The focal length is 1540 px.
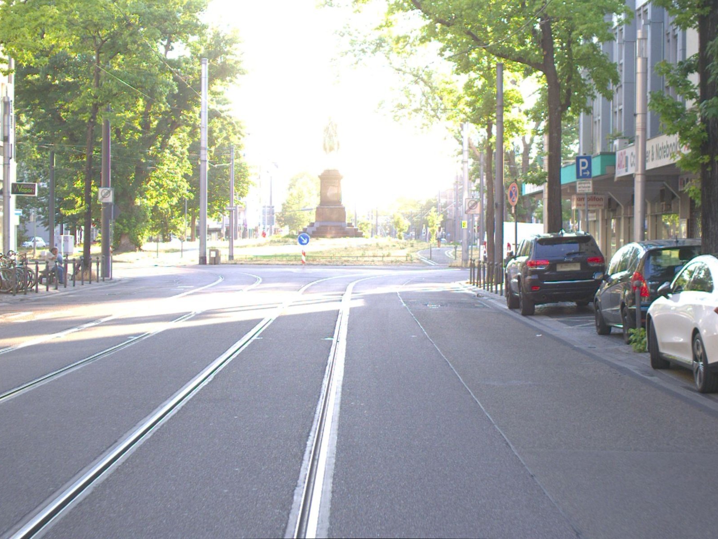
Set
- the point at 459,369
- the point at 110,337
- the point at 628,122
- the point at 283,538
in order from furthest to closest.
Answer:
the point at 628,122 > the point at 110,337 > the point at 459,369 > the point at 283,538

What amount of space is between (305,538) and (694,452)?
4615mm

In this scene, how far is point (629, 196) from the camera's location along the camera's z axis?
173 feet

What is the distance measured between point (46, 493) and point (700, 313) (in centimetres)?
957

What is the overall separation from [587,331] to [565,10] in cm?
1133

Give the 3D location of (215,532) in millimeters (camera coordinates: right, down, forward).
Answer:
(-758, 1379, 8118)

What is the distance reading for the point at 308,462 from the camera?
1070 centimetres

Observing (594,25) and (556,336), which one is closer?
(556,336)

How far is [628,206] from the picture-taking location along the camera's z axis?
54134mm

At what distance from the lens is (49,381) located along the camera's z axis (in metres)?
17.1

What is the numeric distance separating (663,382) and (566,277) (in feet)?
50.1

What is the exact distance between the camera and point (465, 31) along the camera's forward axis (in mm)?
37425

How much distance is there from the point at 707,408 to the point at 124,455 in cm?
650

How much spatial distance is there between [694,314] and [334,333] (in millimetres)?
9452

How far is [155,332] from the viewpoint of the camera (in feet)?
84.2

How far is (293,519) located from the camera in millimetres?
8514

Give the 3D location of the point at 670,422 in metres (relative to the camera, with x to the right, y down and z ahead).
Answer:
(2.74, 1.34, 13.54)

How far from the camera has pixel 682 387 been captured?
17243mm

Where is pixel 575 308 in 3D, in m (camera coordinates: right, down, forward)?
(4.99, 0.89, 35.47)

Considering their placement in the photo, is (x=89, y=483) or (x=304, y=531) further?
(x=89, y=483)

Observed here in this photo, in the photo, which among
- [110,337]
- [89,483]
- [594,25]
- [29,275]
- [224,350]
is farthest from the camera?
[29,275]

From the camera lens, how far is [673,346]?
61.4ft

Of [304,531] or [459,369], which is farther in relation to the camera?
[459,369]
